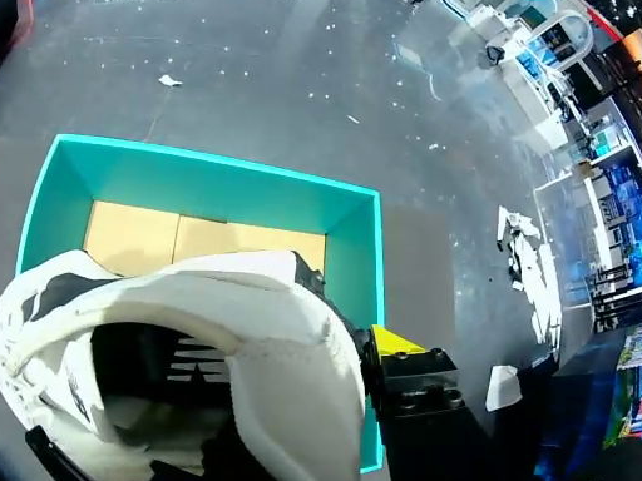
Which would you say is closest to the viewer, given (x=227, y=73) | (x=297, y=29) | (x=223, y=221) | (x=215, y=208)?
(x=215, y=208)

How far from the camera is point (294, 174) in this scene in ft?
0.81

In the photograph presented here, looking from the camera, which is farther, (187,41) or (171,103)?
(187,41)

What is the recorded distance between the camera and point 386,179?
51.4cm

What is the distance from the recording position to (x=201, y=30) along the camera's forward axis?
415 mm

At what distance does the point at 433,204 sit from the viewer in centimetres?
59.3

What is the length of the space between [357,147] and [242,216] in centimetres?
27.8

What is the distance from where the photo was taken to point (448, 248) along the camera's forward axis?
504 millimetres

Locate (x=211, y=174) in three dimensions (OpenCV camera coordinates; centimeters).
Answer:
(-10.8, -6.3, 23.9)

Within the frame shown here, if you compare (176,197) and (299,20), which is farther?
(299,20)

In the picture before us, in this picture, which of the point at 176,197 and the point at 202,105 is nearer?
the point at 176,197

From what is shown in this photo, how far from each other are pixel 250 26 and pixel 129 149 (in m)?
0.51

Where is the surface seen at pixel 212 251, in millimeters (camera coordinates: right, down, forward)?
(-142, 14, 328)

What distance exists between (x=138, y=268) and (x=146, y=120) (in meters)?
0.24

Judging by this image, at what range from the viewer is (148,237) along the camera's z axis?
0.30 metres

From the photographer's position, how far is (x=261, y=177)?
24.6 centimetres

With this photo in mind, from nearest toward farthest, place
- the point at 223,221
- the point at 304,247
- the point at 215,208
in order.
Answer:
the point at 215,208, the point at 223,221, the point at 304,247

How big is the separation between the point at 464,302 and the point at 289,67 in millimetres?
683

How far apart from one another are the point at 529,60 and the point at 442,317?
196.01 inches

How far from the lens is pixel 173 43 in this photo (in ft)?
1.25

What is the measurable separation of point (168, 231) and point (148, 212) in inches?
1.61

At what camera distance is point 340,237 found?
1.137 feet

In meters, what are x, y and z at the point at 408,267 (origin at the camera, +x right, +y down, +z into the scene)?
(0.152, 0.048, 0.449)
